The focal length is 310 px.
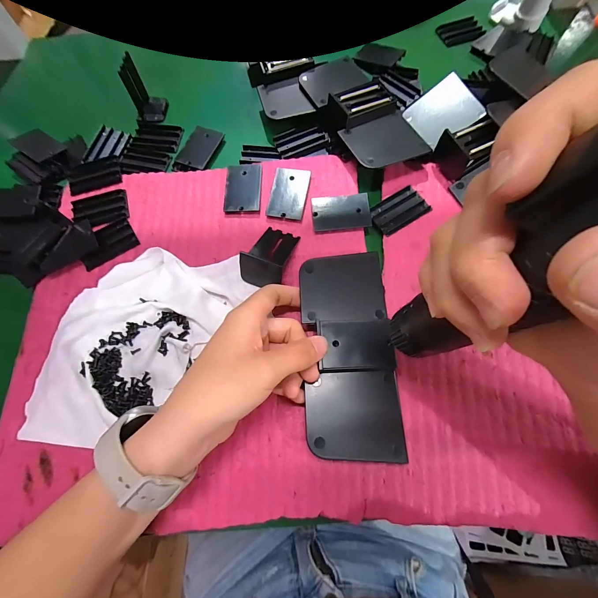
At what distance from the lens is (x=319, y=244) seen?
0.301 m

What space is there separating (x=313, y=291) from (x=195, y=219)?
0.148 meters

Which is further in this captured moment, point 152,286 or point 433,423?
point 152,286

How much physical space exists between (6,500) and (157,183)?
0.298 m

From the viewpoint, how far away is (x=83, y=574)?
7.49 inches

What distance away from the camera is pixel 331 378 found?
0.239m

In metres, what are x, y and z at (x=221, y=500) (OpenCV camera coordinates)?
(-0.058, 0.150, 0.234)

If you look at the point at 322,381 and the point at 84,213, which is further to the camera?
the point at 84,213

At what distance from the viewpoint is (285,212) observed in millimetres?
308

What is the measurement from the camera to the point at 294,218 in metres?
0.308

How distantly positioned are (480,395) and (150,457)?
240 mm

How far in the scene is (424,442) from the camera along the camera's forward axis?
241 mm

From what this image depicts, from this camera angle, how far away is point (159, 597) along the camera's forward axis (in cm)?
69.7

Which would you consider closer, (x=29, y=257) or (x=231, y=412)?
(x=231, y=412)

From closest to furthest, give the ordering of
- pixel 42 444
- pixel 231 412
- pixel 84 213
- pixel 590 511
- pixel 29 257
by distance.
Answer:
1. pixel 231 412
2. pixel 590 511
3. pixel 42 444
4. pixel 29 257
5. pixel 84 213

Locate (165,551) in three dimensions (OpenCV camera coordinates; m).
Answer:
(-0.310, 0.585, 0.729)

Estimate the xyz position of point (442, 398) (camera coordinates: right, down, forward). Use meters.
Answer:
(0.114, 0.079, 0.250)

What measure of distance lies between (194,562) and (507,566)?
2.530ft

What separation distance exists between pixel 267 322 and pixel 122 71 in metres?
0.312

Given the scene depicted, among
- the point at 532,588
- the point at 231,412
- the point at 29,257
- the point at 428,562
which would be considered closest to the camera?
the point at 231,412

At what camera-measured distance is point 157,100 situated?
38.1cm

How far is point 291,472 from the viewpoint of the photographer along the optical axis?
0.777 feet

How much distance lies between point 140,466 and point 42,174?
327 mm
